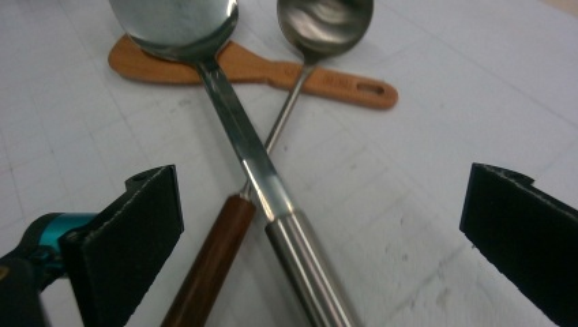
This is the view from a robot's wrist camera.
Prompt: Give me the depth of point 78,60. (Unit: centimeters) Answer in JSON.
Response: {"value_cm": 24}

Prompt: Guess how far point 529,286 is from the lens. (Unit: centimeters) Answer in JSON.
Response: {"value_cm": 7}

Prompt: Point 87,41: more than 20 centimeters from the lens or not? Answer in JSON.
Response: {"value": true}

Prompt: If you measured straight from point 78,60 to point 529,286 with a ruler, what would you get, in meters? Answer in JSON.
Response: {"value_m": 0.30}

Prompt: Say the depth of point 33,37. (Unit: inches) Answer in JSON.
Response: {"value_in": 10}

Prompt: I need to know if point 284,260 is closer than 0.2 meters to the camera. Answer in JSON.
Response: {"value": true}

